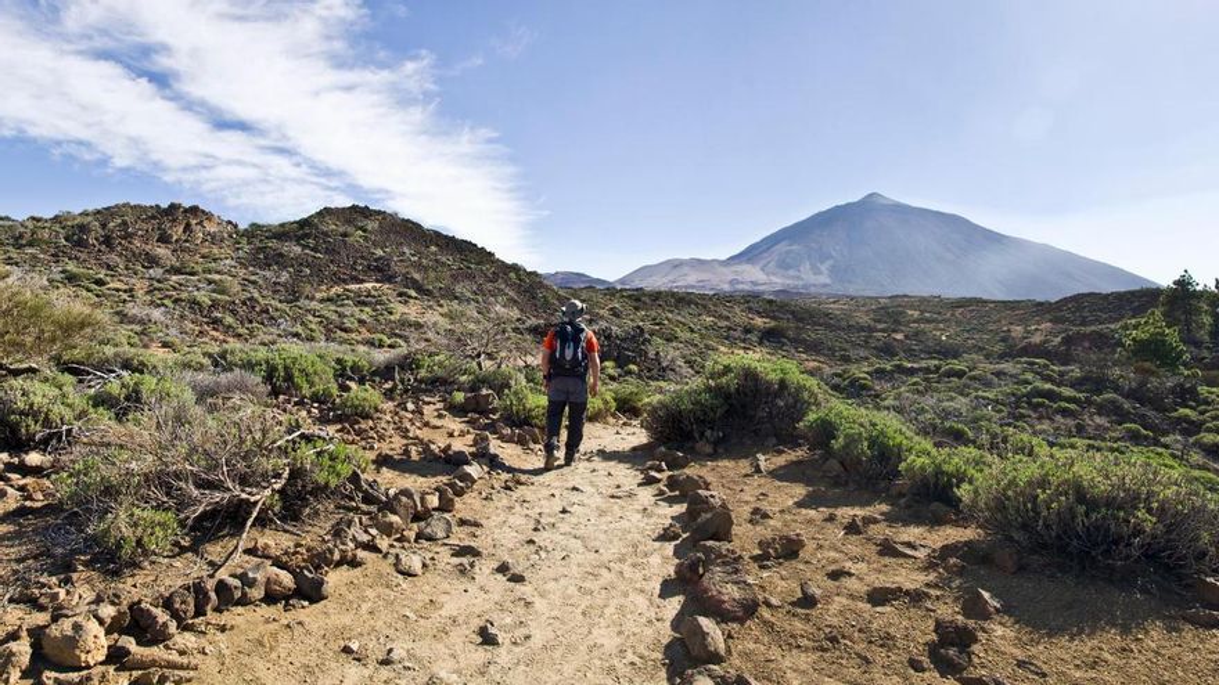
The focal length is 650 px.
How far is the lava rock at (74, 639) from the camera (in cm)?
224.8
